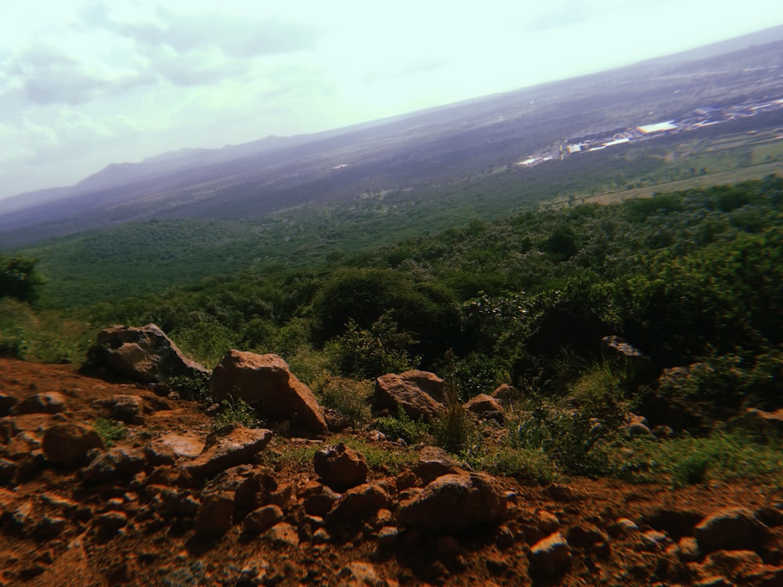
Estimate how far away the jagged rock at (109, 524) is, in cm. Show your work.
Opposite edges: (95, 522), (127, 522)
Actual size ≈ 20.2 cm
Size in pixels = 127 - 95 = 32 px
Focal length ≈ 470 px
Distance from the camera = focal length × actual size / size in pixels = 470 × 20.2 / 32 = 296.7 cm
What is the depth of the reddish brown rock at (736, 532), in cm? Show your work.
Opposite edges: (693, 532), (768, 528)
Actual size ≈ 38.7 cm
Size in pixels = √((768 - 693)² + (532 - 528)²) = 75 px
Distance from the camera = focal length × actual size / size in pixels = 470 × 38.7 / 75 = 242.5 cm
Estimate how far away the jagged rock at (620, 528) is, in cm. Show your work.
Opposite edges: (607, 532), (636, 522)
Actual size ≈ 16.7 cm
Size in pixels = √((636 - 607)² + (532 - 522)²) = 31 px
Distance from the camera = focal length × actual size / size in pixels = 470 × 16.7 / 31 = 253.2 cm
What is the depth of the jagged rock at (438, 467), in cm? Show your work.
Opposite edges: (417, 475), (456, 460)
Actual size ≈ 29.5 cm
Size in pixels = √((456 - 417)² + (475 - 460)²) = 42 px
Distance from the camera = focal length × actual size / size in pixels = 470 × 29.5 / 42 = 330.1 cm
